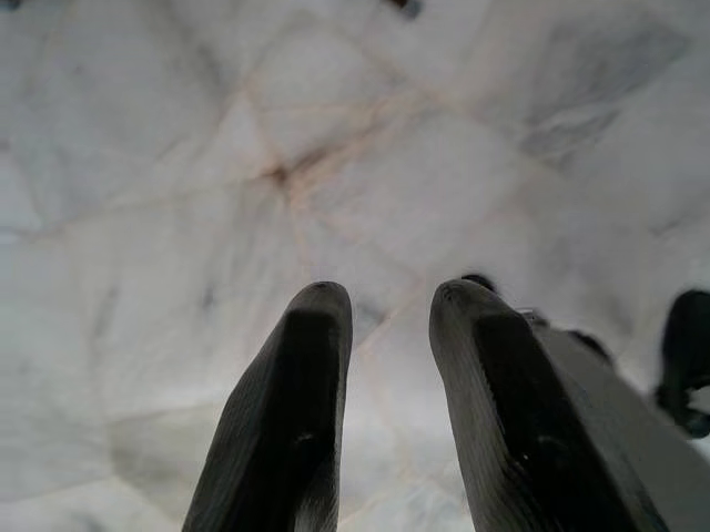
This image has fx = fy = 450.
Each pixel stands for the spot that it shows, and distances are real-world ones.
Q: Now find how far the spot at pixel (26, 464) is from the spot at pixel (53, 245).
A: 38.6 cm
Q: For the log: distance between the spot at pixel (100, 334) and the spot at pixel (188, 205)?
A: 26.3 cm
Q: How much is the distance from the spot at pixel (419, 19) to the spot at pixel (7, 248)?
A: 80.9 cm
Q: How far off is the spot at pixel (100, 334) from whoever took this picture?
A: 73.6 cm
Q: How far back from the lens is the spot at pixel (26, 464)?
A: 78.2 cm
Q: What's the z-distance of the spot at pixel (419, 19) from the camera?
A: 64.8 cm
